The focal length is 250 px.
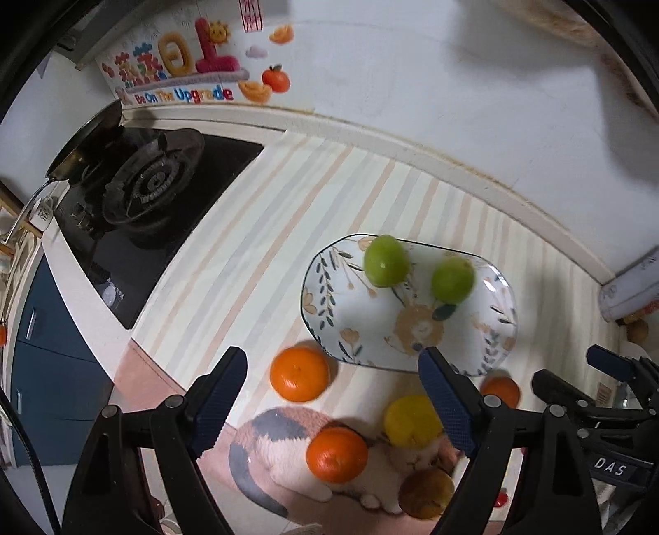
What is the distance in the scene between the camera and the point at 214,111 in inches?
17.32

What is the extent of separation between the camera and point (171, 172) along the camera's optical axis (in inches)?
14.53

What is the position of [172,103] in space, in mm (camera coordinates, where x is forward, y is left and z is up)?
(460, 435, 484)

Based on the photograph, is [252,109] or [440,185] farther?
[252,109]

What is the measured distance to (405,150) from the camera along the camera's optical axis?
1.179 feet

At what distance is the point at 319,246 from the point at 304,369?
0.164 meters

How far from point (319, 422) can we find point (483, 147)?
1.410ft

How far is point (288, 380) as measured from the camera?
0.747ft

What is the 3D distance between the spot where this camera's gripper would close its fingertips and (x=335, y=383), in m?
0.161

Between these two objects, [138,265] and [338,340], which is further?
[138,265]

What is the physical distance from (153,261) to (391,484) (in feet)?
1.504

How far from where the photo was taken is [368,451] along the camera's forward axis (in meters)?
0.238

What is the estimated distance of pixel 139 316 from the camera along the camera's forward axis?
0.979ft

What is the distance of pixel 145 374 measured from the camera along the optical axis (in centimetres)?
26.8

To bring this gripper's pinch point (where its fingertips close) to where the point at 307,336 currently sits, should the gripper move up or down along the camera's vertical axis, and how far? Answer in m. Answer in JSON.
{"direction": "down", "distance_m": 0.031}

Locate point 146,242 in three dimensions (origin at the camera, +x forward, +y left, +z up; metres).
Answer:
(0.342, 0.313, 0.063)

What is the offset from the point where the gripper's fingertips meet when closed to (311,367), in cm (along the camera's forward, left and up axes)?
(10.4, 1.9, -5.0)

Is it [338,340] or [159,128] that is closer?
[338,340]

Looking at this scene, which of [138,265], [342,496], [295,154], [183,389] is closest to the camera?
[342,496]

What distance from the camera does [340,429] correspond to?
0.226 m

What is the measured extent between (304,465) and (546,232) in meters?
0.513

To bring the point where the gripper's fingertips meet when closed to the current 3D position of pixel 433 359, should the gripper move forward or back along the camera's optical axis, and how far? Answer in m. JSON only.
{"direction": "back", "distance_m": 0.039}

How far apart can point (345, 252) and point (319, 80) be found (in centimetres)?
28.7

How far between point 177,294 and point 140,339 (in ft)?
0.310

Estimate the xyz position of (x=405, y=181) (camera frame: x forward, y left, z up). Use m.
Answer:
(0.372, -0.119, 0.158)

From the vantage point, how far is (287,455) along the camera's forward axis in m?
0.237

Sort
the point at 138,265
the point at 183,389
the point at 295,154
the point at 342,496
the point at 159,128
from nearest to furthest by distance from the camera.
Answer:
1. the point at 342,496
2. the point at 183,389
3. the point at 138,265
4. the point at 295,154
5. the point at 159,128
